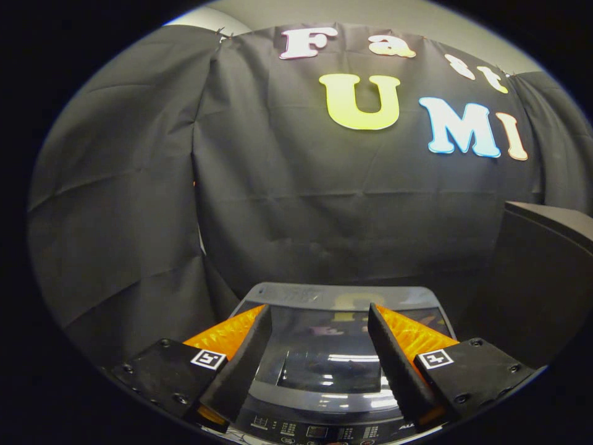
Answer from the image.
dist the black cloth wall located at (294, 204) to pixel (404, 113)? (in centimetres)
58.2

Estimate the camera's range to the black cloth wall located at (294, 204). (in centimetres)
68.2

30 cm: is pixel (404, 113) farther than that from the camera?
Yes.

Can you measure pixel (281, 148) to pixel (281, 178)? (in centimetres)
12.4

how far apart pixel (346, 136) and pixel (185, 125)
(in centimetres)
57.7

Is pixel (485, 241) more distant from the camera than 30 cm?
Yes.

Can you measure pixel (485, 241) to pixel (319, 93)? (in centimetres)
97.8

